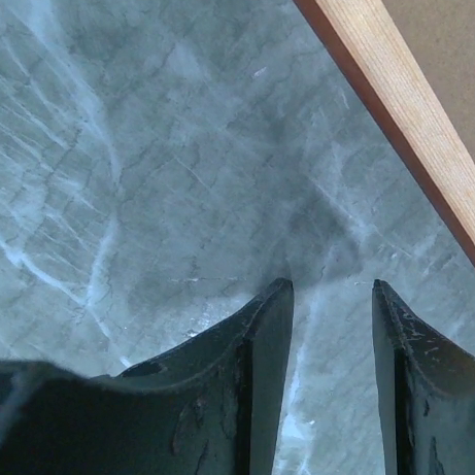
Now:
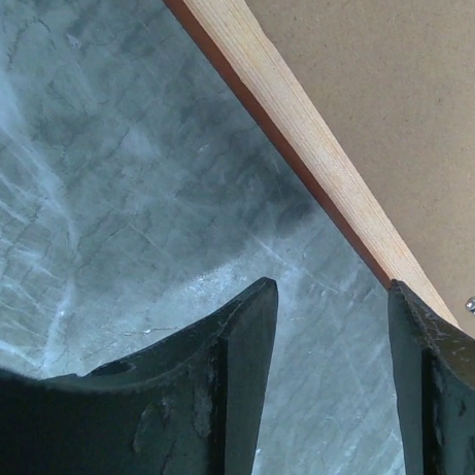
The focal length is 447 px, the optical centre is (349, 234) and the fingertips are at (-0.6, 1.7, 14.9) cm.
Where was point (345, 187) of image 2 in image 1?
[425, 124]
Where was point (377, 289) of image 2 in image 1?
[458, 257]
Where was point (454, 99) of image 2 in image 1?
out of view
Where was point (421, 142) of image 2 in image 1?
out of view
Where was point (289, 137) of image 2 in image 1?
[360, 61]
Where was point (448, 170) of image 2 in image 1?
out of view
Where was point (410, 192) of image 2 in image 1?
out of view
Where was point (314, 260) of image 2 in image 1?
[386, 216]
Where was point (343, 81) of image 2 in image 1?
out of view
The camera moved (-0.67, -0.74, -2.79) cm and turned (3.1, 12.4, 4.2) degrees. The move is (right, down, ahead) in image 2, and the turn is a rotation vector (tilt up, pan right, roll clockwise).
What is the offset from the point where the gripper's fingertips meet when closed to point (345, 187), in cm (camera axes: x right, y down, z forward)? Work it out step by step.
In image 1: (425, 124)
Lens distortion: small
Without the rotation = (425, 124) rotated by (-3.1, -12.4, -4.2) degrees = (320, 149)
Disparity in y = 149 - 187 = -38 px
Pixels from centre = 149 - 234 = -85 px
Depth = (focal length * move down - pixels from centre * move ahead) / disparity = (447 * (-0.74) - (-85) * (-2.79)) / (-38) = (-330.78 - 237.15) / (-38) = -567.93 / (-38) = 14.9 cm
Right of the camera = (x - centre x) * depth / focal length = (345 - 349) * 14.9 / 447 = -0.1 cm
Down from the camera = (y - centre y) * depth / focal length = (187 - 234) * 14.9 / 447 = -1.6 cm
From the fingertips = (right, down, depth) - fingertips = (-0.1, -1.6, 14.9) - (-0.6, 1.7, 14.9) = (0.5, -3.3, 0.0) cm
Is that point where the fingertips would close? no
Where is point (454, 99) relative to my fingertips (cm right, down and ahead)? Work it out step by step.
In image 1: out of view, so can't triangulate
Depth by eye ≈ 18.2 cm
Right of the camera = (x - centre x) * depth / focal length = (454 - 349) * 18.2 / 447 = 4.3 cm
Down from the camera = (y - centre y) * depth / focal length = (99 - 234) * 18.2 / 447 = -5.5 cm
From the fingertips = (right, down, depth) - fingertips = (4.3, -5.5, 18.2) - (-0.6, 1.7, 14.9) = (4.9, -7.2, 3.3) cm
Is that point where the fingertips would close? no
